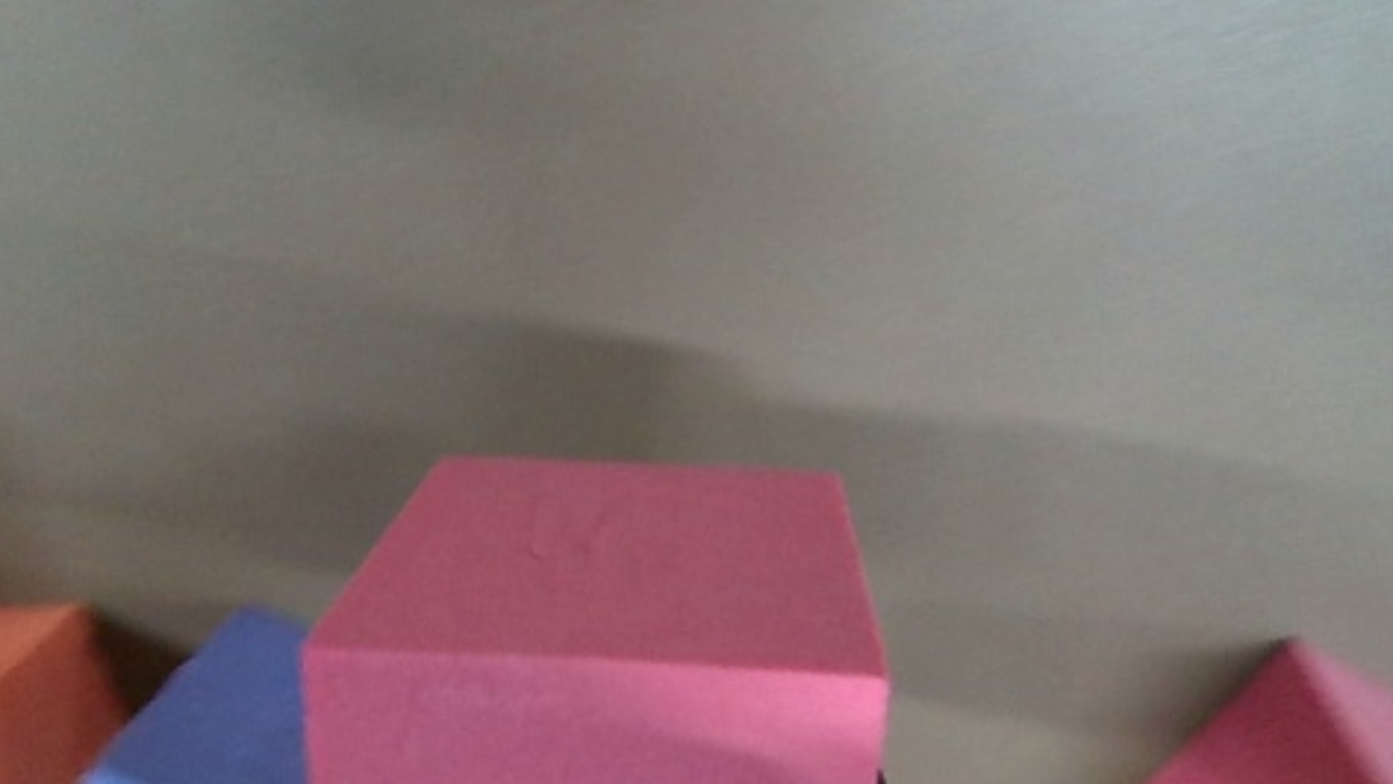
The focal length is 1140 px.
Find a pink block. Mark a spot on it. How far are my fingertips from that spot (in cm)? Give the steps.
Where the fingertips would meet: pixel (606, 779), depth ≈ 16.4 cm
Pink block: pixel (599, 676), depth ≈ 11.3 cm
Ahead = object depth - fingertip depth = 11.3 - 16.4 = -5.1 cm
Right of the fingertips ≈ 0.3 cm
Down from the fingertips ≈ -2.9 cm
Distance = sqrt(ahead^2 + right^2 + down^2) = sqrt((-5.1)^2 + 0.3^2 + (-2.9)^2) = 5.9 cm
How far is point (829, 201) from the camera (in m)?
0.21
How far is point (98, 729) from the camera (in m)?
0.28
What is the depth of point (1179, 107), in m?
0.20
